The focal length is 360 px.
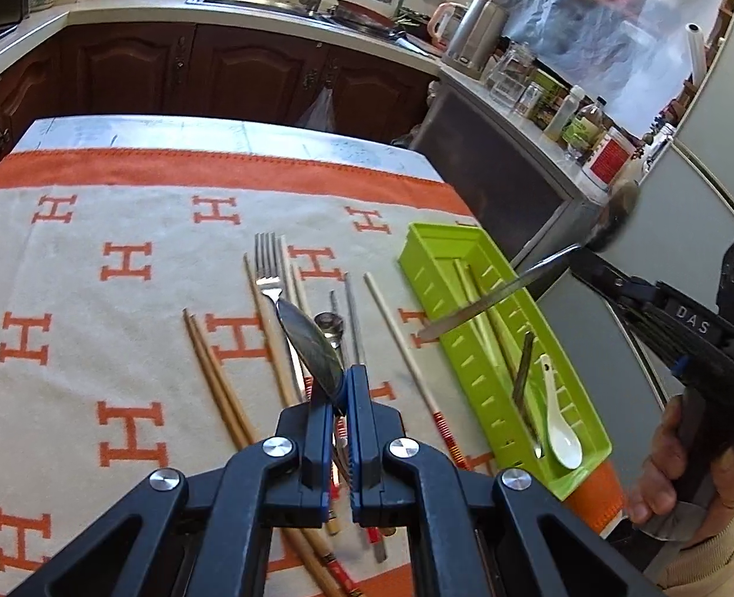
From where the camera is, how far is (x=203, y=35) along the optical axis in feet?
2.120

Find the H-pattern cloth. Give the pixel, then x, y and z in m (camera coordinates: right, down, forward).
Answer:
(59, 334), at (-0.222, 0.029, 0.192)

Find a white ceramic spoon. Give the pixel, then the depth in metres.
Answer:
[560,425], 0.317 metres

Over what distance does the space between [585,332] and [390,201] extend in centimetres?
51.8

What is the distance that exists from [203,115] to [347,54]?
434mm

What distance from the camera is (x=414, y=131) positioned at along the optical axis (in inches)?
43.11

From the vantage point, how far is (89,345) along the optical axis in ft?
0.657

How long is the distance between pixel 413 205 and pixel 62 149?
469mm

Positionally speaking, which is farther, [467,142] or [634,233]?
[467,142]

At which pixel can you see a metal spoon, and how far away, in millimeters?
[310, 346], 106 millimeters

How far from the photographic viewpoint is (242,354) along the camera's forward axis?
253 mm

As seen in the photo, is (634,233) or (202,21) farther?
(202,21)

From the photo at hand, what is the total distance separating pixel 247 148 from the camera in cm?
43.1

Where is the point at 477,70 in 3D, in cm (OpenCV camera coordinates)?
(39.6, -76.6, 101.9)

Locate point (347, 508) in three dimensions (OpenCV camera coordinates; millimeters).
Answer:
(-10, 140, 211)

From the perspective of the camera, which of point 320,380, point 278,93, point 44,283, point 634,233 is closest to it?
point 320,380

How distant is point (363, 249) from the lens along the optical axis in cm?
38.1

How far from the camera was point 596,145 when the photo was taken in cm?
76.8

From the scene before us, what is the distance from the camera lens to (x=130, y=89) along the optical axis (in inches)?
26.21

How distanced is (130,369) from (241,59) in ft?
2.856
